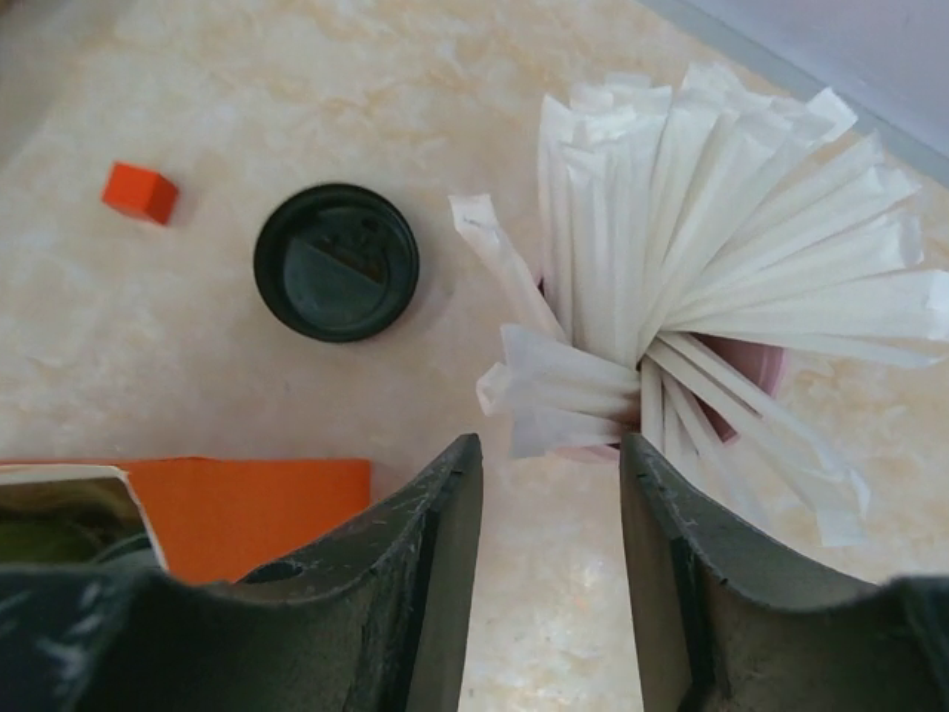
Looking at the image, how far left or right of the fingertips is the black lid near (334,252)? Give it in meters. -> 0.134 to the left
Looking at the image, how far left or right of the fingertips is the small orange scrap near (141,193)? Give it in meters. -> 0.237 to the left
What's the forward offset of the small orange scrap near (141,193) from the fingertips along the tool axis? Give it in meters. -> 0.224
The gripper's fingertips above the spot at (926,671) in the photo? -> yes
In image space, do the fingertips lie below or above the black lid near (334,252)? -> below
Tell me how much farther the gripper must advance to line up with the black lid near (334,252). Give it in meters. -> 0.213
